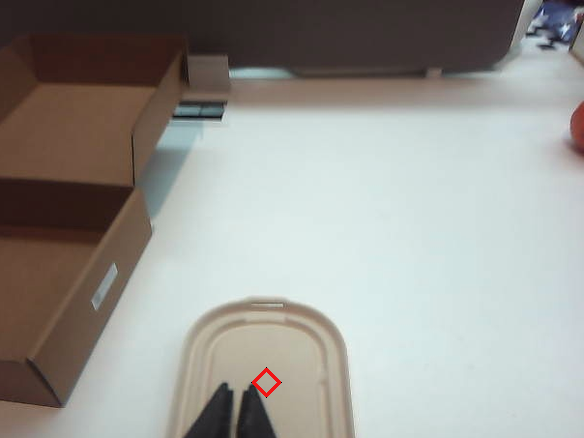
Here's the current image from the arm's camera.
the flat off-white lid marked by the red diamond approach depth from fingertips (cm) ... 15.6
